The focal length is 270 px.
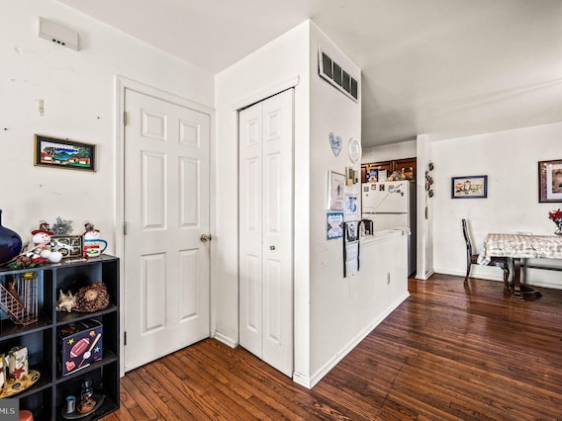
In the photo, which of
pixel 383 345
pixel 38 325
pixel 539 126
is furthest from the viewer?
pixel 539 126

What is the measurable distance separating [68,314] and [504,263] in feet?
16.9

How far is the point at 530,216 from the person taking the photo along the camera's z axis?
179 inches

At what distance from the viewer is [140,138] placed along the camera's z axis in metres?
2.00

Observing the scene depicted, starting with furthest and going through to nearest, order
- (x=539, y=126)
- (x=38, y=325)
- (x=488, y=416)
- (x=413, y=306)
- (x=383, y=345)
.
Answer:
(x=539, y=126) > (x=413, y=306) > (x=383, y=345) > (x=488, y=416) > (x=38, y=325)

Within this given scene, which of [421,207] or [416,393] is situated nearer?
[416,393]

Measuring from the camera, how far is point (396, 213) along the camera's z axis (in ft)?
16.0

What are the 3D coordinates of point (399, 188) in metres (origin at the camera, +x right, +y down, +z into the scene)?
(2.02, -0.38, 4.84)

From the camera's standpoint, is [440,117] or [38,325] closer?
[38,325]

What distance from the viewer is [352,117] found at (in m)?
2.46

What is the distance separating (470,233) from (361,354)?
3.87 meters

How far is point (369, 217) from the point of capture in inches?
205

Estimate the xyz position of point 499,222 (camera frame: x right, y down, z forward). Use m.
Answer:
(3.65, 0.21, 4.80)

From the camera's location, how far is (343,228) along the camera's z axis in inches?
89.2

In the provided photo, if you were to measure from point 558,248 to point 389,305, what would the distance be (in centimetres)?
240

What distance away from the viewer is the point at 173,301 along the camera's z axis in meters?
2.21

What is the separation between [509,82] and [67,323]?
425 centimetres

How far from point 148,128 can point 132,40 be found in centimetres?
65

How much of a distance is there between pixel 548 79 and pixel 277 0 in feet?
9.53

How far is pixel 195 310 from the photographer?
2.38m

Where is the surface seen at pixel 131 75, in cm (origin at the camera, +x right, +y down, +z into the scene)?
(-111, -100, 197)

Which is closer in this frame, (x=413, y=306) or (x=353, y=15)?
(x=353, y=15)

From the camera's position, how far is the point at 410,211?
4999 millimetres
